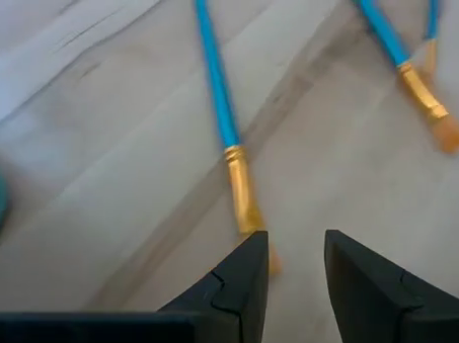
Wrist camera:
Is my end effector aligned on the brush located at (250,224) inside 0.04 m? True or false? true
fingertips to the brush located at (250,224), forward component along the tool axis only? Use m. 0.02 m
